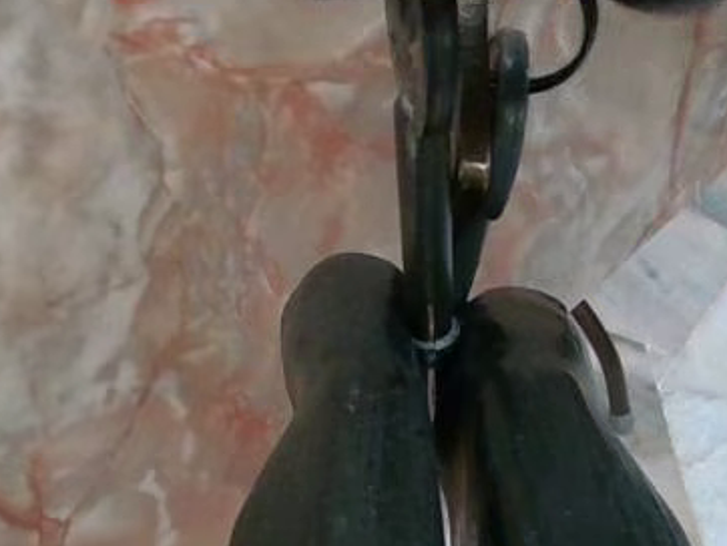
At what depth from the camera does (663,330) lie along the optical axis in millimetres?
977

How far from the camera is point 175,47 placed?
0.311 metres

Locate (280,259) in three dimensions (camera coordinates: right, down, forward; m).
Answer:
(-0.043, -0.006, 0.413)

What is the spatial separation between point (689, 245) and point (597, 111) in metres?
0.554

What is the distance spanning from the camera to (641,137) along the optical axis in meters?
0.645

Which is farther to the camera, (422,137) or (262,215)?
(262,215)

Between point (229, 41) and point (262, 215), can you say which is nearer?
point (229, 41)

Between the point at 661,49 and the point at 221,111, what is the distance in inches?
15.30

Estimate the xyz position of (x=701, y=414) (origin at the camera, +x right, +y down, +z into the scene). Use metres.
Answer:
(0.378, 0.159, 0.901)

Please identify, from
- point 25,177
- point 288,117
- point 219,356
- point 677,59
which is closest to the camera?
point 25,177

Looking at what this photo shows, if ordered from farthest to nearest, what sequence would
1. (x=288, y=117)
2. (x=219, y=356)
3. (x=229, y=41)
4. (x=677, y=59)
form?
(x=677, y=59) → (x=219, y=356) → (x=288, y=117) → (x=229, y=41)

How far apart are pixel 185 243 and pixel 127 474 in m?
0.133

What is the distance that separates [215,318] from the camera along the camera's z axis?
0.401m

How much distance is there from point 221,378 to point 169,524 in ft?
0.334

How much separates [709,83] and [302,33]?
0.474 m

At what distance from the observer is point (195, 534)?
48.2cm

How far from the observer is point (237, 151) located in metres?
0.358

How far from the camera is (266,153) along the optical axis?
1.215 feet

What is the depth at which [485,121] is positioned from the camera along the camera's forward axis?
0.085m

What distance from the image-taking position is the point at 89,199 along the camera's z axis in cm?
31.7

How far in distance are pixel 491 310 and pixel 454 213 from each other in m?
0.012

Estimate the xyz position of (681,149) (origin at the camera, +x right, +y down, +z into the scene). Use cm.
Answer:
(28.1, -10.9, 71.9)
